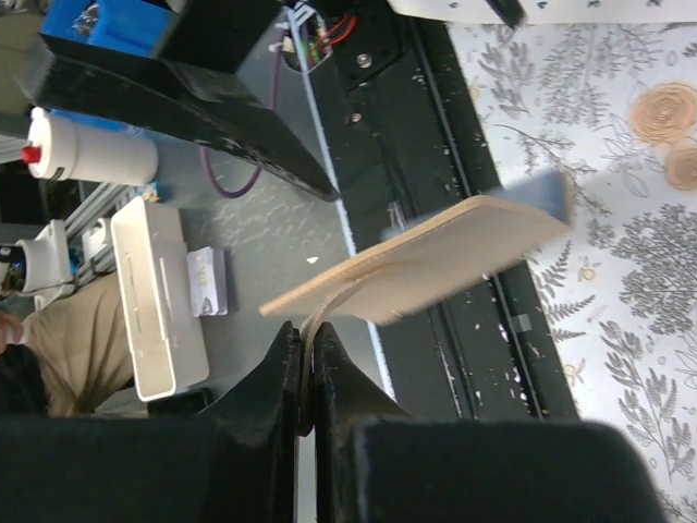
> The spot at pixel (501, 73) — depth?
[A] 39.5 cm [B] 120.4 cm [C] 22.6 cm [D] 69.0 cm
[A] 39.5 cm
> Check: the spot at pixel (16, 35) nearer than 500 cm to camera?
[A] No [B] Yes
[B] Yes
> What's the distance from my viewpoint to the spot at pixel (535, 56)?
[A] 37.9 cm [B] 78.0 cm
[A] 37.9 cm
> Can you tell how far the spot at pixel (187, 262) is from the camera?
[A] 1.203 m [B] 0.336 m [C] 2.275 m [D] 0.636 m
[D] 0.636 m
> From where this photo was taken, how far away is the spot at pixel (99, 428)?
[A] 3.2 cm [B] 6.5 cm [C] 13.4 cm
[A] 3.2 cm
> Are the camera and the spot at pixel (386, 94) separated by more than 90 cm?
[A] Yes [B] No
[B] No
